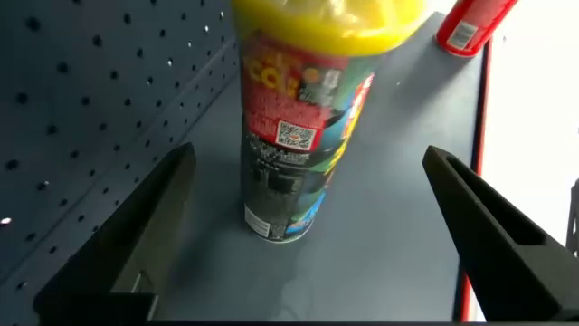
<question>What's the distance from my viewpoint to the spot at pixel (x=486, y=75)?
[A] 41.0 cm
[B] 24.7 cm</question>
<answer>A</answer>
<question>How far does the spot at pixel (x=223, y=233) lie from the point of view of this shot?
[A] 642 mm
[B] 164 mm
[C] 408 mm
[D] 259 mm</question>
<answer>D</answer>
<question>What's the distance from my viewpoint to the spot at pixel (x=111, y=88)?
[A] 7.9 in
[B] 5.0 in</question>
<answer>A</answer>
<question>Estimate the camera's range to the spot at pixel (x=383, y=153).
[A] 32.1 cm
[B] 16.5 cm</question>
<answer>A</answer>
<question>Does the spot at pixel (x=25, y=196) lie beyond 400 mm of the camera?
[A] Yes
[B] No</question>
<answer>B</answer>
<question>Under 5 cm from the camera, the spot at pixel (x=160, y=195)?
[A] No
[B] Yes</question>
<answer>A</answer>
